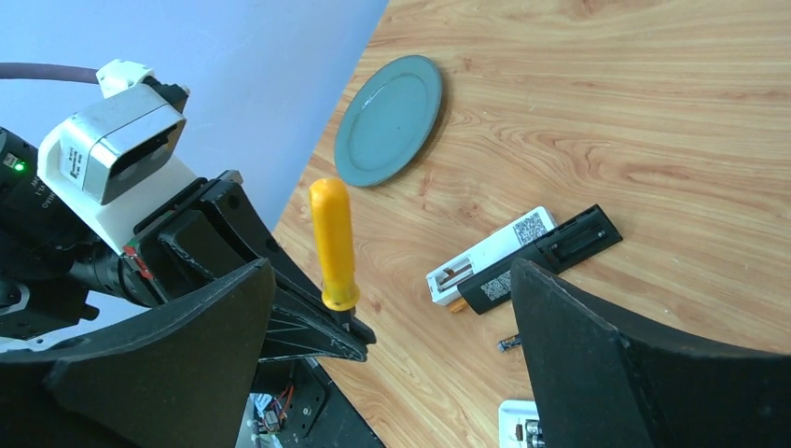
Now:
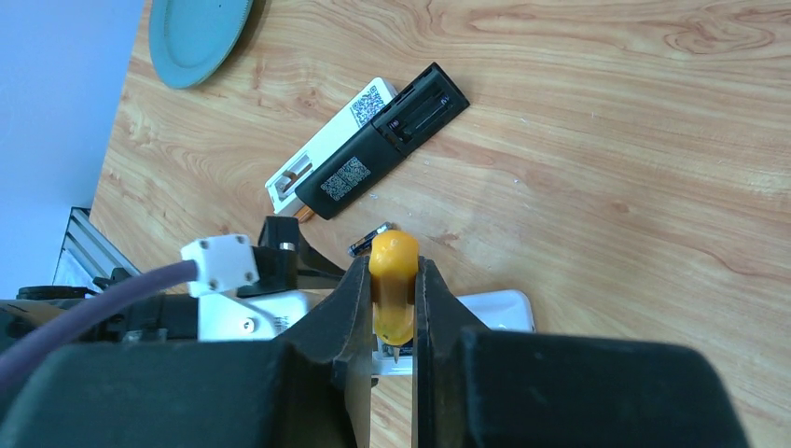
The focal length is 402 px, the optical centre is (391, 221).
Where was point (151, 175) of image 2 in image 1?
[314, 249]
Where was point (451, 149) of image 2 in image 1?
[602, 274]
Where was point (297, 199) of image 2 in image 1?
[456, 293]
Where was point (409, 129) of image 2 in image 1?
[566, 251]
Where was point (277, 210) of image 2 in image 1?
[435, 299]
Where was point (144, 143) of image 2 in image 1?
[312, 222]
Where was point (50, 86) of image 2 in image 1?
[252, 170]
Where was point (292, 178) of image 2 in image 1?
[450, 274]
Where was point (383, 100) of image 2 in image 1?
[545, 225]
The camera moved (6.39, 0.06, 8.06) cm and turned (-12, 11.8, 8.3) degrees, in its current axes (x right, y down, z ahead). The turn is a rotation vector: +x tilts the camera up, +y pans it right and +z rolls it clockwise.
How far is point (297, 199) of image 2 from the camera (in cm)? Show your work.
Match in image 1: (456, 293)
Lens distortion: small
With the camera's turn undone = (456, 293) rotated by (12, -11.8, -8.3) degrees = (376, 204)
Parallax in x = 376 - 297 = 79 px
Pixels from centre = 376 - 391 = -15 px
Depth = (focal length · move right - pixels from centre · move ahead) / parallax = (402 · 6.39 - (-15) · 8.06) / 79 = (2568.78 - (-120.9)) / 79 = 2689.68 / 79 = 34.0 cm
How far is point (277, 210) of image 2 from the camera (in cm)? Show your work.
Match in image 1: (435, 299)
Lens distortion: small
With the camera's turn undone = (435, 299) rotated by (12, -11.8, -8.3) degrees = (356, 213)
Parallax in x = 356 - 277 = 79 px
Pixels from centre = 356 - 391 = -35 px
Depth = (focal length · move right - pixels from centre · move ahead) / parallax = (402 · 6.39 - (-35) · 8.06) / 79 = (2568.78 - (-282.1)) / 79 = 2850.88 / 79 = 36.1 cm
